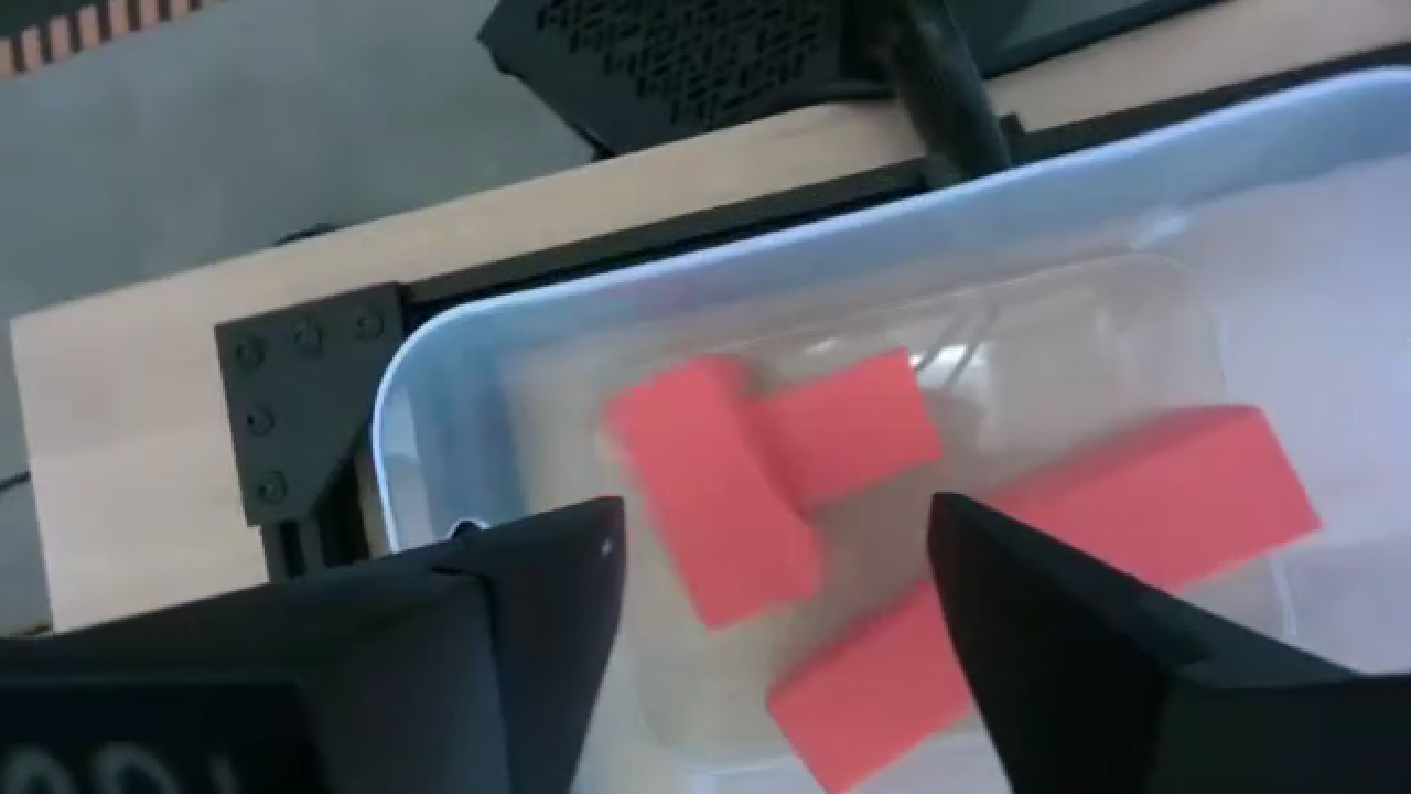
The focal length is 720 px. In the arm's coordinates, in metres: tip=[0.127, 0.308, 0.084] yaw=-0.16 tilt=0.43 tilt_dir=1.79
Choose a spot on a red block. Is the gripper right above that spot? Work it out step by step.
Red block: pixel (849, 431)
Where the gripper would land: (803, 493)
Offset right in the picture ≈ 0.013 m
Offset up in the picture ≈ 0.016 m
Picture right, in the arm's axes = (cos(yaw), sin(yaw)) = (cos(-0.16), sin(-0.16)) = (0.987, -0.159)
Picture up, in the arm's axes = (-sin(yaw), cos(yaw)) = (0.159, 0.987)
Move = offset right × picture right + offset up × picture up = 0.013 × (0.987, -0.159) + 0.016 × (0.159, 0.987) = (0.015, 0.014) m
Target = tip + move = (0.127, 0.308) + (0.015, 0.014) = (0.142, 0.322) m
Distance to move = √(0.015² + 0.014²) = 0.021 m
Lined up (within 0.02 m)? 0.021 ≥ 0.02, so no
